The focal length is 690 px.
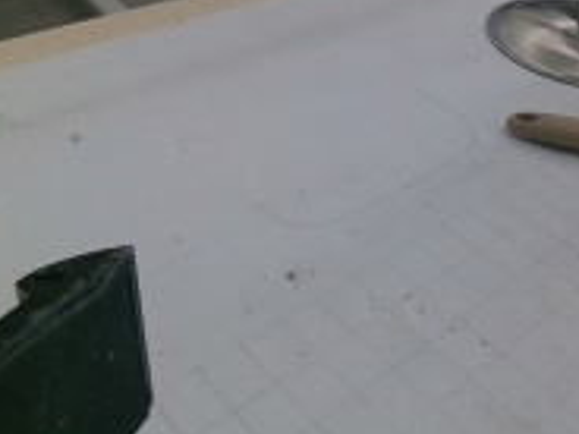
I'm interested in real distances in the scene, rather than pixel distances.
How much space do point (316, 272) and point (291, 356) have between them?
4.9 centimetres

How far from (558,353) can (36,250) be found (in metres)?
0.23

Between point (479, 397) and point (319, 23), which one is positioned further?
point (319, 23)

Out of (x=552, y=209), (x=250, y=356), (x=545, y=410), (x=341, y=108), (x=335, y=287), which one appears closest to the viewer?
(x=545, y=410)

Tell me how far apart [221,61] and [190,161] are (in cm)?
11.2

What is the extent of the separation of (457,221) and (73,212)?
0.18m

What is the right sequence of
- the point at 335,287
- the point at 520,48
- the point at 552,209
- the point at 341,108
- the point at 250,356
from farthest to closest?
1. the point at 520,48
2. the point at 341,108
3. the point at 552,209
4. the point at 335,287
5. the point at 250,356

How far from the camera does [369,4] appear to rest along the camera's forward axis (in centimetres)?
53.7

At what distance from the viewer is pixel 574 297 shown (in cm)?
29.6

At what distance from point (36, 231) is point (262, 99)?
0.15 metres

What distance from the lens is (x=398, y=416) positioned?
25.2 centimetres

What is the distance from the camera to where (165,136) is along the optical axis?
393mm

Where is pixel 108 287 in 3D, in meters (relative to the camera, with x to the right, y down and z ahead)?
(-0.020, 0.008, 0.082)

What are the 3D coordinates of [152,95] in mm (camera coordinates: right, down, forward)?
(-78, -71, 425)

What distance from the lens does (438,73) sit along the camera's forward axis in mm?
452

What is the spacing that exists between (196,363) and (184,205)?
0.318ft

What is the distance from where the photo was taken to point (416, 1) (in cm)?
54.4

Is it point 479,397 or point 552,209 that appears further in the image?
point 552,209

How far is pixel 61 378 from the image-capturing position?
72 millimetres

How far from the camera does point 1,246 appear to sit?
0.33 meters

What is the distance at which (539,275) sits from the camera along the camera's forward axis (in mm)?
307

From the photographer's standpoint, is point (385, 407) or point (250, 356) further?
point (250, 356)

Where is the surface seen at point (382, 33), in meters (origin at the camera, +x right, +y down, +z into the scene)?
(0.069, -0.134, 0.499)
